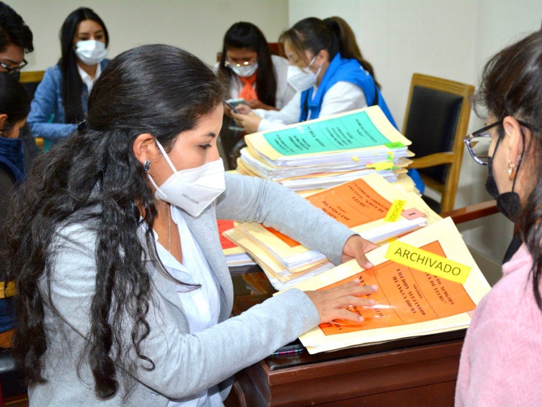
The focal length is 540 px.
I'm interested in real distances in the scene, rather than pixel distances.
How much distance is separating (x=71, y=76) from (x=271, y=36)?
2514 millimetres

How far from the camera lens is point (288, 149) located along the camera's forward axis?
1.53 metres

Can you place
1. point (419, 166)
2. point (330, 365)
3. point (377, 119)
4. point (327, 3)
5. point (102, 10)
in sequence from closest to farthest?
point (330, 365) < point (377, 119) < point (419, 166) < point (327, 3) < point (102, 10)

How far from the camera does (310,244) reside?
3.96ft

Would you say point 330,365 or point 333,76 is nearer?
point 330,365

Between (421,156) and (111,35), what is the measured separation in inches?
124

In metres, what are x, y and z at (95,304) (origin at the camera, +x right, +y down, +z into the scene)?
(-0.28, 0.16, 0.85)

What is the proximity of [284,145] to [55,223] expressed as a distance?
0.80m

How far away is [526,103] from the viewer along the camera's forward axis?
2.22 ft

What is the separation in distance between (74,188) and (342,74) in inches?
60.4

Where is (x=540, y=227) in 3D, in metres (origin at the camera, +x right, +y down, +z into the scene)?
(0.31, 0.03, 0.61)

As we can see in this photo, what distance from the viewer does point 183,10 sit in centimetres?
463

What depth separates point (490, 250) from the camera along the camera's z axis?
99.6 inches

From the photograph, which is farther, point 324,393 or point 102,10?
point 102,10

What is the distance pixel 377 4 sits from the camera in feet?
8.86

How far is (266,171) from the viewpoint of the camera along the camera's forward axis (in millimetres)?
1495

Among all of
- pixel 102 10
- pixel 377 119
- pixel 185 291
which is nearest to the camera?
pixel 185 291

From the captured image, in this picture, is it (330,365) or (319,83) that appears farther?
(319,83)

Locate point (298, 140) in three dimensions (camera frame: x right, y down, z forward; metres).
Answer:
(0.08, -0.19, 1.59)

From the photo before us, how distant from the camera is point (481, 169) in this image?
2558mm

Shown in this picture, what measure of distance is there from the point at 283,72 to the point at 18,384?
2.34m

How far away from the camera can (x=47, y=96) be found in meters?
2.68

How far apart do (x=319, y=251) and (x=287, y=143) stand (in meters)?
0.48
